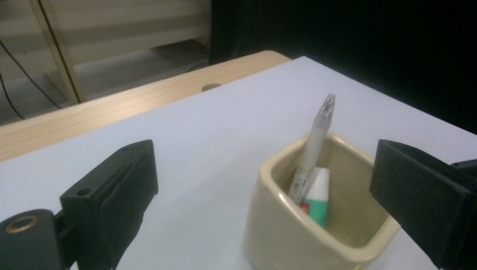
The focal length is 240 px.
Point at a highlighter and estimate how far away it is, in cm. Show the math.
Location: (313, 205)
Edge pixels: (306, 195), (327, 197)
Apparent span = sqrt((327 - 306)^2 + (197 - 195)^2) = 21 px
Real span: about 1.7 cm
Depth = focal length * real span / apparent span = 240 * 1.7 / 21 = 19.4 cm
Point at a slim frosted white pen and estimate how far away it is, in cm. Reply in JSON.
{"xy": [322, 123], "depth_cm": 17.0}
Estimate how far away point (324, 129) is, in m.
0.172
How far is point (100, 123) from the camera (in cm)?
35.7
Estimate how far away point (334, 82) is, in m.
0.492
